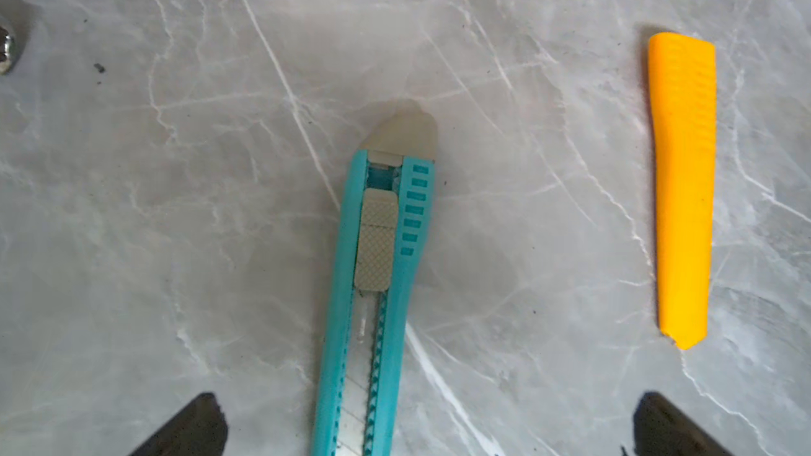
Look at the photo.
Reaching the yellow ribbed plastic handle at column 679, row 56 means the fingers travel 12cm to the right, 5cm up and 15cm forward.
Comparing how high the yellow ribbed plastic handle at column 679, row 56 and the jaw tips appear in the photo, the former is higher.
